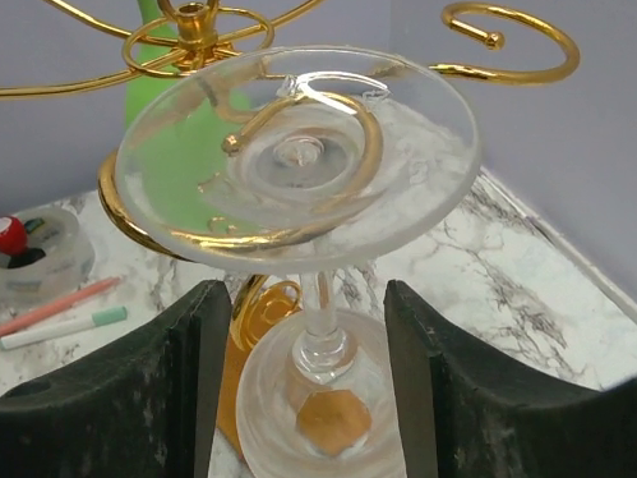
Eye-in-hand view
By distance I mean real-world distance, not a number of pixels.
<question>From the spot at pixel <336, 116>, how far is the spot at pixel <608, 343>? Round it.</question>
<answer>Looks like 17 inches.</answer>
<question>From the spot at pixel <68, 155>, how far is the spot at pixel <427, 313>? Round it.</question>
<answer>Looks like 26 inches.</answer>
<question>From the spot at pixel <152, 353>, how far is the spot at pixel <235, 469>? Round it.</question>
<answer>Looks like 13 inches.</answer>
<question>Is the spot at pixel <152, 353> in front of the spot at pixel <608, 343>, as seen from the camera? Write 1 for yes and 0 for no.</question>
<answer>1</answer>
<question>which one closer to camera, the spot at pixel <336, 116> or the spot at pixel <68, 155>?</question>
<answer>Pretty sure it's the spot at pixel <336, 116>.</answer>
